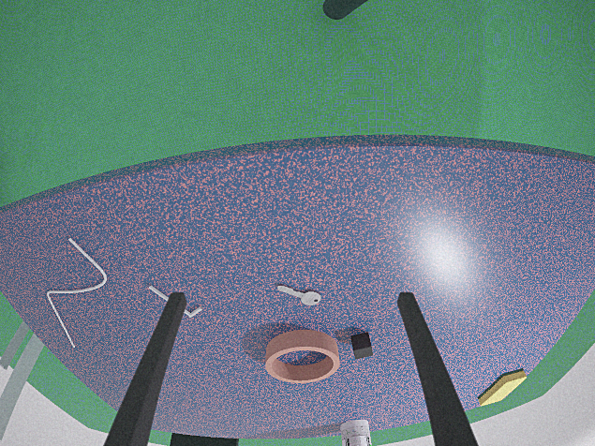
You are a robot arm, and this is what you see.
The approach-axis offset between the TCP and the hex key at <165, 297> is 4.5 inches.
Looking down the gripper's axis, the fingertips are behind the key at <304, 295> by 4.6 inches.
Out of the surface at <52, 239> and the block at <362, 345>, the TCP is closer to the block at <362, 345>.
The lateral move that lines the hand up with the surface at <388, 355> is 5.5 inches right.
From the end effector fingertips to the roll of tape at <302, 343> it is 8.1 inches.
Measured against the claw, the key at <304, 295> lies right.
The sideways correction needed to align the end effector with the hex key at <165, 297> is 5.3 inches left.
